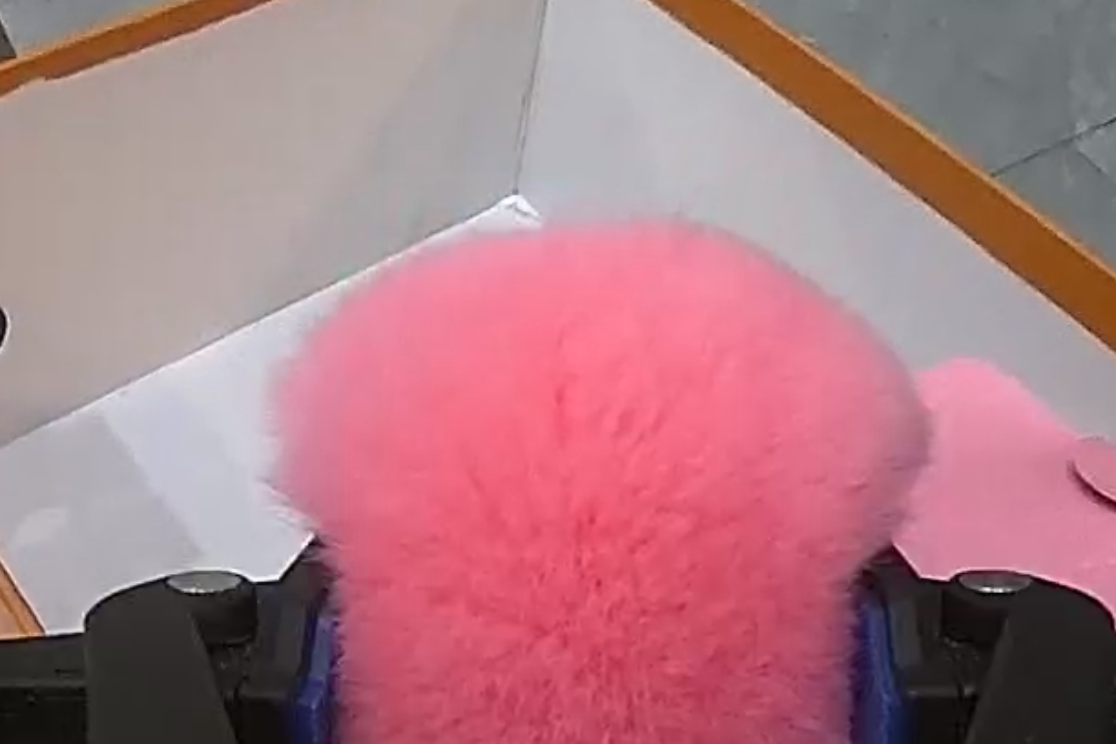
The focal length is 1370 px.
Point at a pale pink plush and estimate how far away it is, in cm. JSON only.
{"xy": [604, 478], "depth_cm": 11.8}
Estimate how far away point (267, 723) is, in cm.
9.9
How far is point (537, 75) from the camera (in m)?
0.383
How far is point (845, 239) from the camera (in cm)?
32.1
